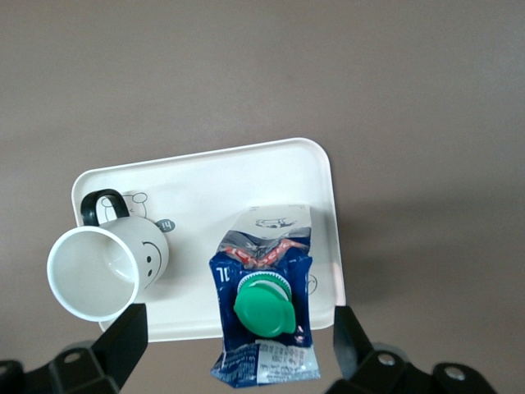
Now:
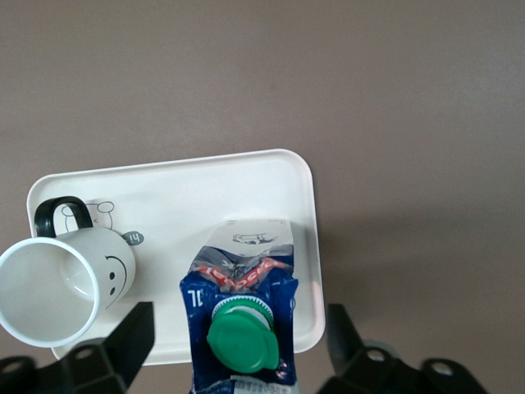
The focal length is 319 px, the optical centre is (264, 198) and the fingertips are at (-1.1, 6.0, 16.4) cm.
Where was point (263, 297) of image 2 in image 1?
[282, 273]
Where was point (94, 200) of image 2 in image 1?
[130, 192]
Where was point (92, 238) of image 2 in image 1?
[129, 226]
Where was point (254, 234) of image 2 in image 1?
[275, 219]
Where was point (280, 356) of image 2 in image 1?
[297, 323]
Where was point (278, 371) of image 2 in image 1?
[296, 336]
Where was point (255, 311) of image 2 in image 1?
[275, 284]
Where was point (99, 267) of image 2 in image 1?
[137, 251]
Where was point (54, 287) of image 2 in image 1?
[99, 270]
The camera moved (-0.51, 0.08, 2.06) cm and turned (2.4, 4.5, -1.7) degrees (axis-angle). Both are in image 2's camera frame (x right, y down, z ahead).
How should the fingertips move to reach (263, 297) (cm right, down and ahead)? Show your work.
Match in image 1: (282, 273)
Lens distortion: small
Corrected for the turn = (282, 273) rotated by (-2.4, -4.5, 1.7) degrees = (255, 287)
Shift in y = 287 - 297 = -10 px
Pixels from centre = 287 - 198 = 89 px
Depth = (focal length · move down - pixels from centre · move ahead) / shift = (319 · 0.08 - 89 · 2.06) / (-10) = (25.52 - 183.34) / (-10) = -157.82 / (-10) = 15.8 cm
Right of the camera = (x - centre x) · depth / focal length = (263 - 264) · 15.8 / 319 = 0.0 cm
Down from the camera = (y - centre y) · depth / focal length = (297 - 198) · 15.8 / 319 = 4.9 cm
Offset = (right, down, depth) - fingertips = (0.0, 4.9, 15.8) - (-1.1, 6.0, 16.4) = (1.1, -1.1, -0.6) cm
If I closed now, would that point be between the fingertips? maybe
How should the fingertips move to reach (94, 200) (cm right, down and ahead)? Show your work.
Match in image 1: (130, 192)
Lens distortion: small
Corrected for the turn = (130, 192) rotated by (-2.4, -4.5, 1.7) degrees = (100, 201)
Shift in x = 100 - 94 = 6 px, too small to triangulate
Depth ≈ 34.6 cm
Right of the camera ≈ -18.6 cm
Down from the camera ≈ 0.3 cm
Offset = (right, down, depth) - fingertips = (-18.6, 0.3, 34.6) - (-1.1, 6.0, 16.4) = (-17.5, -5.7, 18.2) cm
If I closed now, would that point be between the fingertips? no
